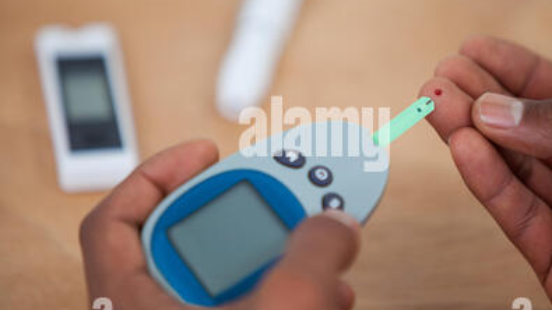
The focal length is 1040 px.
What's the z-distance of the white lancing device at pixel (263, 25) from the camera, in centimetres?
I'd say 46.2 centimetres.
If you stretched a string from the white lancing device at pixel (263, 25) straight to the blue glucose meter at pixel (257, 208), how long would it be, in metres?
Somewhere around 0.113 metres.
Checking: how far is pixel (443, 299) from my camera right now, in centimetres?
Its depth is about 41.7 centimetres.
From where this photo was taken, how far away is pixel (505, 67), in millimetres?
444 millimetres.
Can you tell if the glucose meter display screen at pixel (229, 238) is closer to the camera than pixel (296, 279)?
No.
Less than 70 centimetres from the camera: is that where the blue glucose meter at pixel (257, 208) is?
Yes.
